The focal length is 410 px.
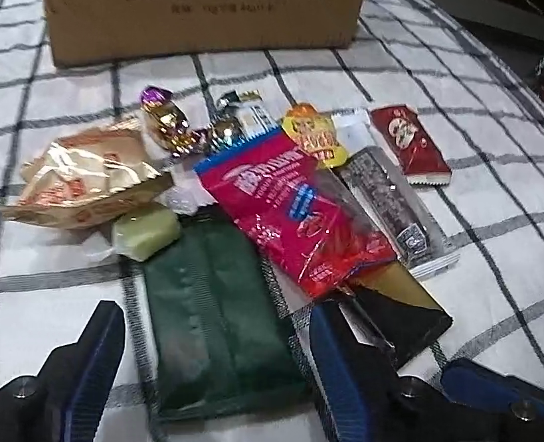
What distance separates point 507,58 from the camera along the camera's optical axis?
2326 millimetres

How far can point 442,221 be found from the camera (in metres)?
0.212

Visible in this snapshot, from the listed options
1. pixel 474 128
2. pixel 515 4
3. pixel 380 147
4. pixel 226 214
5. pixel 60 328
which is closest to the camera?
pixel 60 328

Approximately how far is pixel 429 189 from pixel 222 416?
168 millimetres

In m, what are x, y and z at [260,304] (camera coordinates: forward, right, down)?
(0.150, -0.004, 0.031)

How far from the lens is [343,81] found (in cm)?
28.1

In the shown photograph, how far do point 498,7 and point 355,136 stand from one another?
2.763 m

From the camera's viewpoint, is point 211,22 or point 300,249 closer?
point 300,249

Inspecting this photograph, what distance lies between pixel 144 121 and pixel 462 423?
20.8 centimetres

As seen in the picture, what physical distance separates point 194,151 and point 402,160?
11.9 centimetres

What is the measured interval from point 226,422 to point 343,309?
6.6cm

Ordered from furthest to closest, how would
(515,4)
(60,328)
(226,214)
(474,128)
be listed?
(515,4) > (474,128) > (226,214) > (60,328)

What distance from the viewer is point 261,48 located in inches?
11.32

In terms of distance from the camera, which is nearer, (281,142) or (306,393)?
(306,393)

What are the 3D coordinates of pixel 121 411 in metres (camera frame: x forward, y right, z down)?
(0.126, -0.051, 0.068)

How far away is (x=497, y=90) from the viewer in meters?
0.335

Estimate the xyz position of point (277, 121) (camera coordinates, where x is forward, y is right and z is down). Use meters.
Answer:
(0.237, 0.004, -0.058)

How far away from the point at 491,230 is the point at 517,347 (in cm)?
7.2

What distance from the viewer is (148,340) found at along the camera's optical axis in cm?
14.4

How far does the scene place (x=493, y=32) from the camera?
2391mm

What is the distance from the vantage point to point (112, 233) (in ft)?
0.495

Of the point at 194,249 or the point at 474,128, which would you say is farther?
the point at 474,128

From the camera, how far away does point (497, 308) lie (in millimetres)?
183
